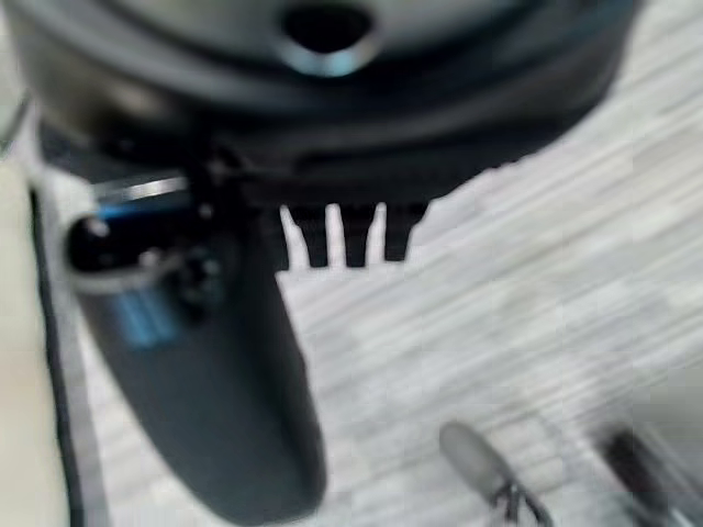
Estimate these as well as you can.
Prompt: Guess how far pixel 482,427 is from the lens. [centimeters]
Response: approx. 60.2 centimeters

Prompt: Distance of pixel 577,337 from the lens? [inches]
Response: approx. 23.5 inches

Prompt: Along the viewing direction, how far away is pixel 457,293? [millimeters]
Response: approx. 674 millimeters

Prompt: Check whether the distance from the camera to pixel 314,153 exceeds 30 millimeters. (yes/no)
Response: yes

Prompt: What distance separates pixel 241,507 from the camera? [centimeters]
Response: approx. 9.2 centimeters

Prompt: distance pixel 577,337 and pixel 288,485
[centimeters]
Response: approx. 65.9 centimeters

